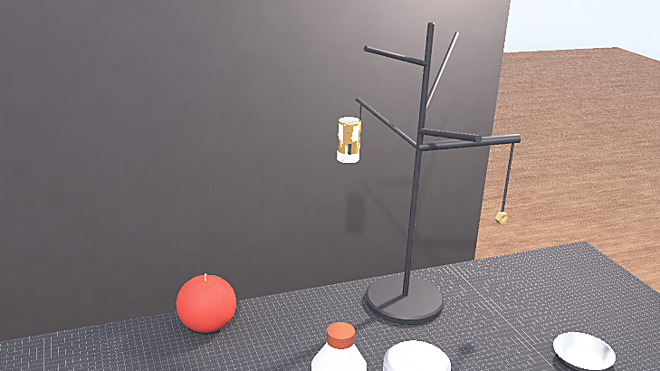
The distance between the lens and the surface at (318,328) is 989 millimeters.
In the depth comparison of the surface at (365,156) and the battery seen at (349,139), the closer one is the battery seen at (349,139).
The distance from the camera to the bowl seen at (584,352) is 952 millimeters.
